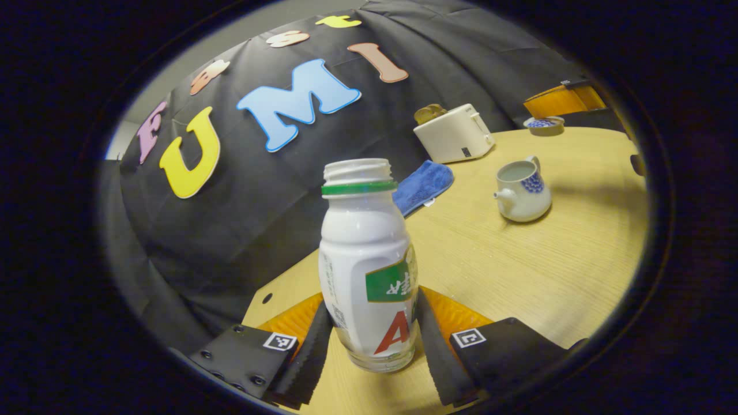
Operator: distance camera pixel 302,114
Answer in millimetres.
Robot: 518 millimetres
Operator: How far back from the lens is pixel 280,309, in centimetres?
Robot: 38.5 centimetres
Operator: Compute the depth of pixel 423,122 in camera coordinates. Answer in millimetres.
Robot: 562 millimetres
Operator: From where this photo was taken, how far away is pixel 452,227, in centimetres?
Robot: 30.7 centimetres
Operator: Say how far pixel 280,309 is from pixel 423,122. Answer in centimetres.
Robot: 79.8 centimetres
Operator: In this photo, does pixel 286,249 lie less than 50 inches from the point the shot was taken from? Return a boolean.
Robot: true
